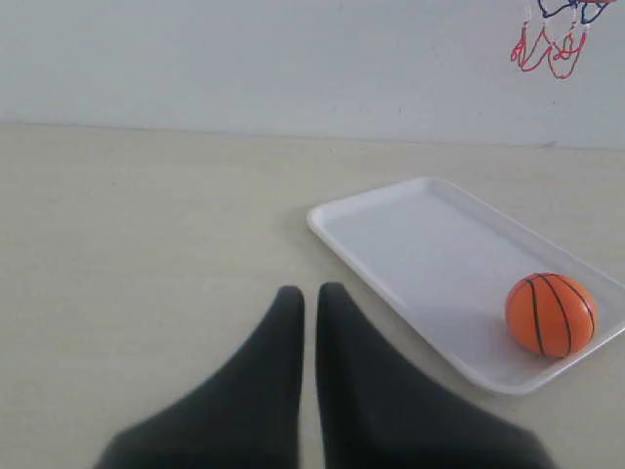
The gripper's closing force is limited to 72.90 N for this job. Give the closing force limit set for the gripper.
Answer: The gripper's closing force limit is 72.90 N.
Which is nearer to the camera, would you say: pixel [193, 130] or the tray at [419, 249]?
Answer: tray at [419, 249]
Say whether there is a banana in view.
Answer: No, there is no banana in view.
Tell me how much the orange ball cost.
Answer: I can't tell the ball's price from a photo.
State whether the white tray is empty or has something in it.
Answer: It has something in it.
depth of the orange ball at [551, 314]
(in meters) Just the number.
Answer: 0.339
